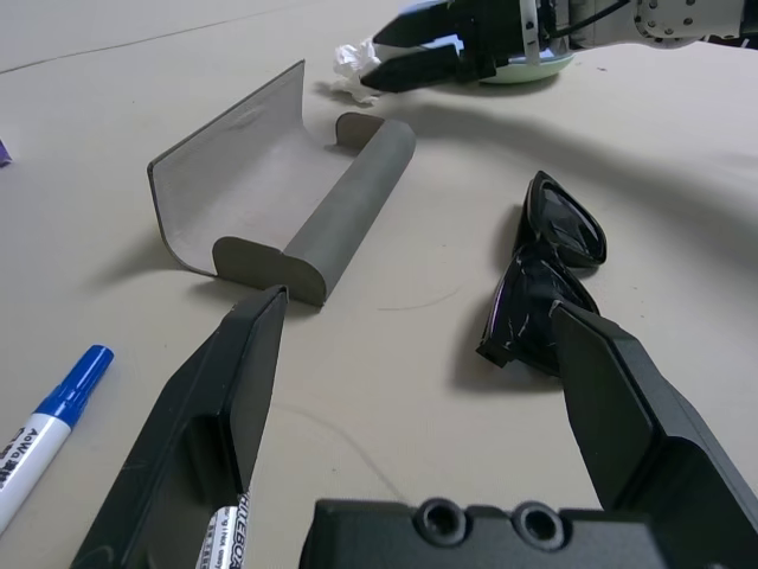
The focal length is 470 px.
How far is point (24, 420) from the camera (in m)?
0.170
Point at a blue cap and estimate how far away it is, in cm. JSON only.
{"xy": [64, 403], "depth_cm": 16.6}
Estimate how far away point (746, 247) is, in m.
0.279
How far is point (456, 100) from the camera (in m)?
0.409
